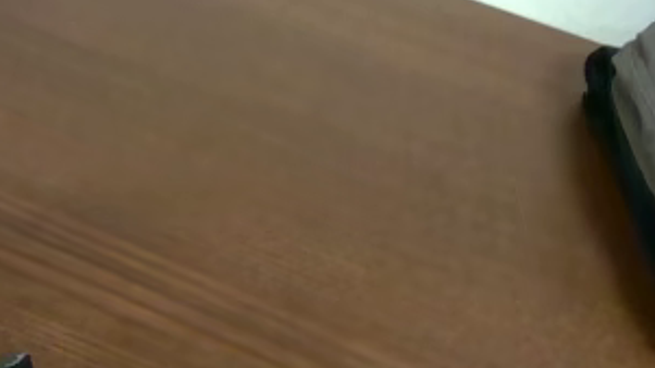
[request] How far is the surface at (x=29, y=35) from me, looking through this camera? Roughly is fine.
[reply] 17 inches from the camera.
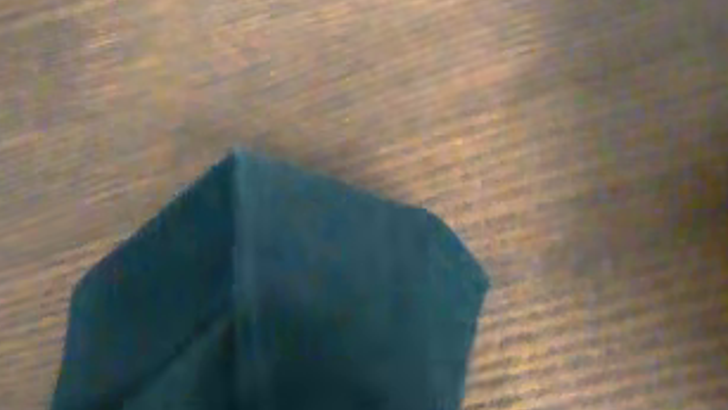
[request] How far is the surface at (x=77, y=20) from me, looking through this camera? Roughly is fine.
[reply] 6 inches from the camera.
